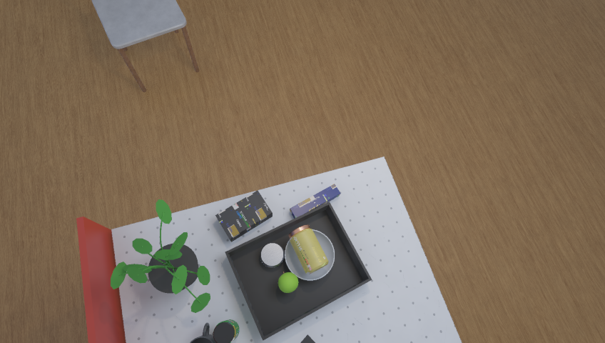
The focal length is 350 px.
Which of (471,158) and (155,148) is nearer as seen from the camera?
(155,148)

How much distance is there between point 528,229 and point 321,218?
5.549 ft

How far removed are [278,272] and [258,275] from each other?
70mm

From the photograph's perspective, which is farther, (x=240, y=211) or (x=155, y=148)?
(x=155, y=148)

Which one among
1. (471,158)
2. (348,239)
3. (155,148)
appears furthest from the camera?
(471,158)

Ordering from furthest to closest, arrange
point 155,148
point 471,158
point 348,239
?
1. point 471,158
2. point 155,148
3. point 348,239

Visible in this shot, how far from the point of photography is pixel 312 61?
259.9 centimetres

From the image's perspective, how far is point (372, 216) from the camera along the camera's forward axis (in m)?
1.333

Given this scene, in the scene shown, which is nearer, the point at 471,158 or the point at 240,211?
the point at 240,211

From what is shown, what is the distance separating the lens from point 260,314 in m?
1.176

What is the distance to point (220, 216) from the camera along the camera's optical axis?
48.19 inches

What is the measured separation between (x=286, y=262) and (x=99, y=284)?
1.901 ft

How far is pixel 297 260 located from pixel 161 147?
4.678 feet

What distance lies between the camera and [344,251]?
4.181ft

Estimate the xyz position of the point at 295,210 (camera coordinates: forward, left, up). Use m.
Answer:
(1.278, 0.025, -0.141)

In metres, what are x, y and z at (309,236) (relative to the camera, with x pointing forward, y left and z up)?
(1.154, -0.025, -0.214)

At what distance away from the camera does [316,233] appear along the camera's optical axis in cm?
125.2

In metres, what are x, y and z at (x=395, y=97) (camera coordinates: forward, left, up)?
(2.544, -0.674, 0.534)

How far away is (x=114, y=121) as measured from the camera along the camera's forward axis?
2.295 metres

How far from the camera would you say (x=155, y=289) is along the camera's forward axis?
117.9cm

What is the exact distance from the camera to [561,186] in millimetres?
2395

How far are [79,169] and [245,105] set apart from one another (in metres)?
1.102

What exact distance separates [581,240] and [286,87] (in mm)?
2191
